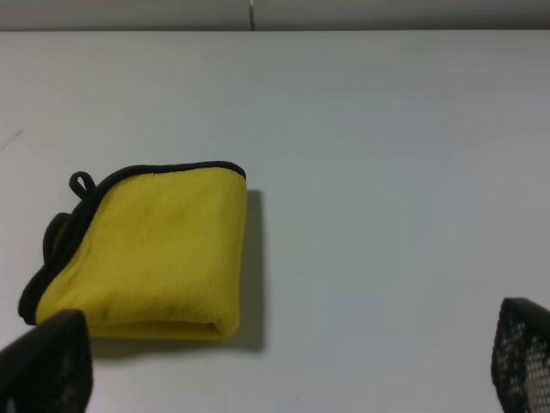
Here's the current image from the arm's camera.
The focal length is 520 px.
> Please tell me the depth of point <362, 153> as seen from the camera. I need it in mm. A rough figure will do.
513
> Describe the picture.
A folded yellow cloth with black trim and a small loop sits on a plain pale surface, with dark gripper fingers at the lower corners.
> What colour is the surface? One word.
White
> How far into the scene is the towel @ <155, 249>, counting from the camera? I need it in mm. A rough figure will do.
395
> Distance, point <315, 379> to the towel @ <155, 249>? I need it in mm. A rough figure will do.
151
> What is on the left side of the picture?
It is a folded yellow cloth with black edging.
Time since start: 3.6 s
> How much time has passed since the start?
3.6 seconds
